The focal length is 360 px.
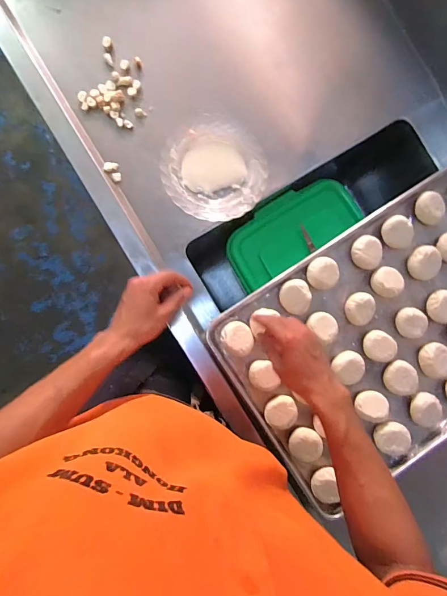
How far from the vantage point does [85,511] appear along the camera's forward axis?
0.681ft

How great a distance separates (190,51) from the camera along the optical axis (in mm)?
708

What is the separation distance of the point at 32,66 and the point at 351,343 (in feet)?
2.519

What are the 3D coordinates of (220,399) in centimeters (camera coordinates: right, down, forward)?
(-0.4, 17.4, 62.0)

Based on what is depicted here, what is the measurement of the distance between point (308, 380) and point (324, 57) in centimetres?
62.3

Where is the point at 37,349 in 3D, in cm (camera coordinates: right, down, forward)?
(-74.8, 20.8, 144.7)

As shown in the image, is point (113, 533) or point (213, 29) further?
point (213, 29)

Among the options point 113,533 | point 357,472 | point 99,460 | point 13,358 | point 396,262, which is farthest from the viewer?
point 13,358

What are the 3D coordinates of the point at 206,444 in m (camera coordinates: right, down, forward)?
(-0.018, 0.156, 0.385)

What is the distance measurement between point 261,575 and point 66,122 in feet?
2.342

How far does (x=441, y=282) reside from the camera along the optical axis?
26.80 inches

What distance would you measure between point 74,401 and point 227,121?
52.6cm

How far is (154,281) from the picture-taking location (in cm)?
47.2

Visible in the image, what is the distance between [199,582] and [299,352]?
30.9cm

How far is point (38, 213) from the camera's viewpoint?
1522mm

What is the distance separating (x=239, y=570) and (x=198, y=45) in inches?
32.56

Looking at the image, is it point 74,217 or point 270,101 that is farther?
point 74,217

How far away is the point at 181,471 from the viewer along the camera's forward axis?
30.0cm

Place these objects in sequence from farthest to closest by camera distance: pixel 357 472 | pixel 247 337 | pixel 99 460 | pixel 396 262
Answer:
pixel 396 262 → pixel 247 337 → pixel 357 472 → pixel 99 460

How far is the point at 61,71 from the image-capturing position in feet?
2.169

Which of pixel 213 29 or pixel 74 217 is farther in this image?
pixel 74 217

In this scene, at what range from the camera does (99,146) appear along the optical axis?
2.127 feet

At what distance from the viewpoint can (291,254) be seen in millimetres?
719
